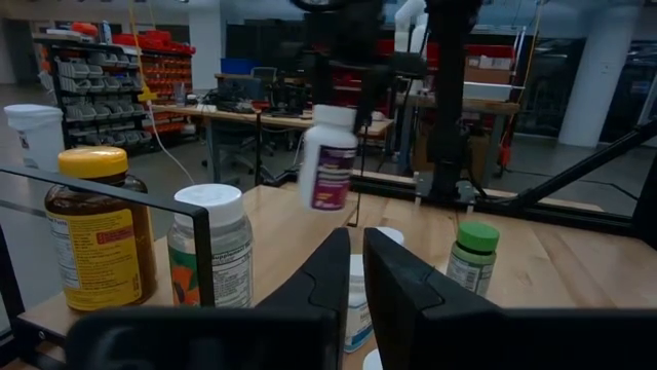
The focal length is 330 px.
Question: From this vantage point, how far off is the spot at 598,48? Answer in feet. Return JSON.
Answer: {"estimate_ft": 13.3}

Question: Depth of the spot at 327,285 from the viewer? Answer in feet. Return JSON.
Answer: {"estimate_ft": 0.2}

Question: Estimate the camera's range to the spot at 18,229. Answer in feet. Return JSON.
Answer: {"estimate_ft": 6.5}

Question: Which one is less deep in the scene, the spot at 307,33 or the spot at 586,122? Return JSON.
Answer: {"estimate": "spot at 307,33"}

Question: Distance from the spot at 327,285 to the spot at 307,33? Answer in feet. Return JSON.
Answer: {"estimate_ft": 1.2}

Question: Estimate how far from the lens the spot at 394,249 is. Answer in feet. Return JSON.
Answer: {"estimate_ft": 0.3}

Question: How much is the distance from the spot at 114,64 to the spot at 18,229? Answer in feet. Return JSON.
Answer: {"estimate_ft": 7.6}

Question: I'd like the distance from the camera to the spot at 114,64. Answer in feet. Return JSON.
Answer: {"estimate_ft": 11.7}

